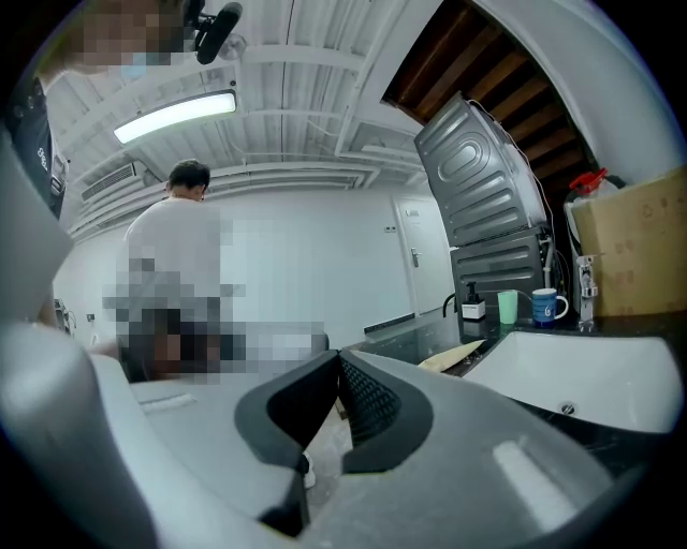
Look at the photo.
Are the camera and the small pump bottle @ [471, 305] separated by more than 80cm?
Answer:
No.
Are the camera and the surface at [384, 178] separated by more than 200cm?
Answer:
Yes.
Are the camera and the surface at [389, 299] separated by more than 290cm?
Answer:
No.
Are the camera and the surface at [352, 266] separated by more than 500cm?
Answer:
No.
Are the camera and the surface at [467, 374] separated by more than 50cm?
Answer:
No.
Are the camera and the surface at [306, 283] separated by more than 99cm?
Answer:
Yes.
